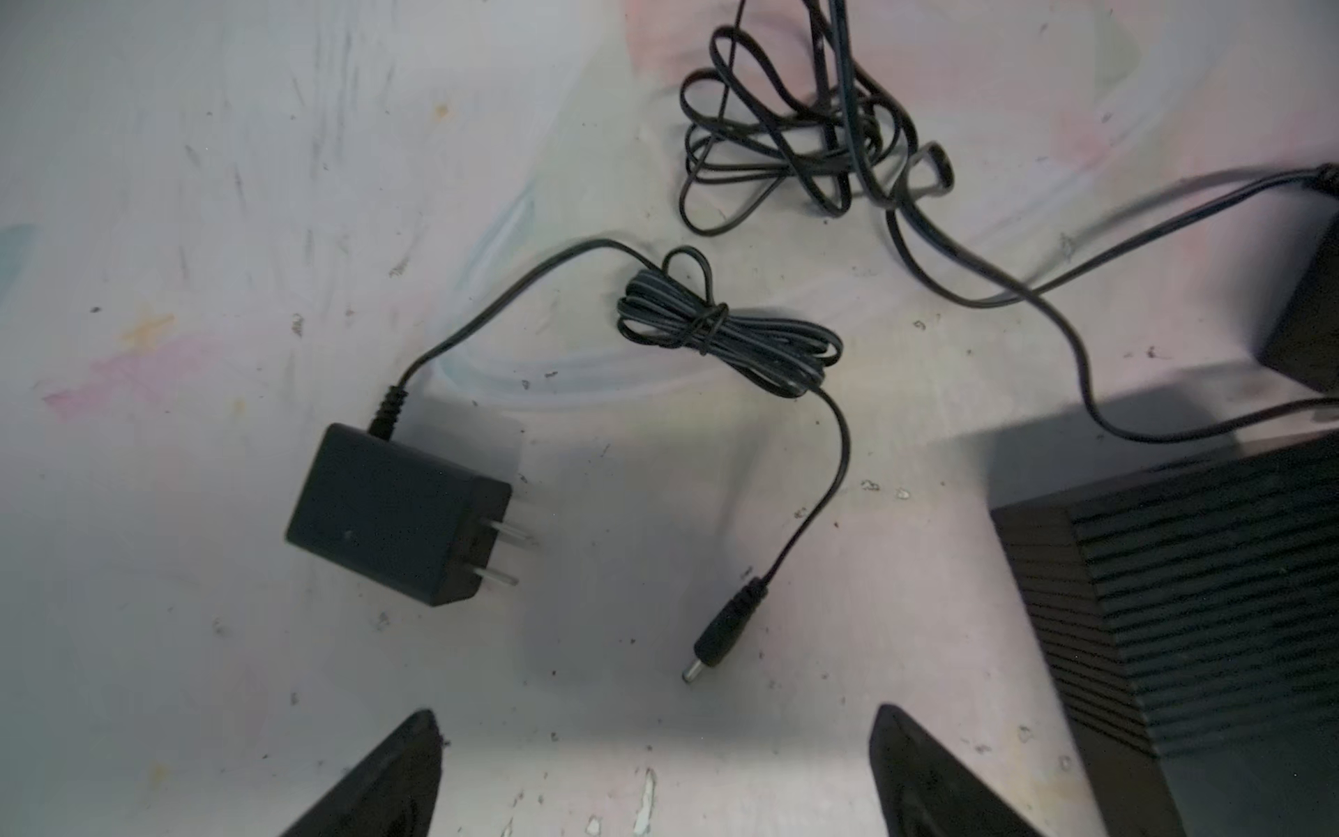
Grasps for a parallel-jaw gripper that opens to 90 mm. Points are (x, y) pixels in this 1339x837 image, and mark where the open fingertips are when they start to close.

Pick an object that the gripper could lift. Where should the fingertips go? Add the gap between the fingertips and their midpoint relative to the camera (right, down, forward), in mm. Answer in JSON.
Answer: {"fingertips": [[384, 609], [453, 423]], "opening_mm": 58, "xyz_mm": [-74, 17, 150]}

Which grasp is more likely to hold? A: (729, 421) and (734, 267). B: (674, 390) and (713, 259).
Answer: B

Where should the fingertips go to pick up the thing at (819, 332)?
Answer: [[676, 368], [729, 286]]

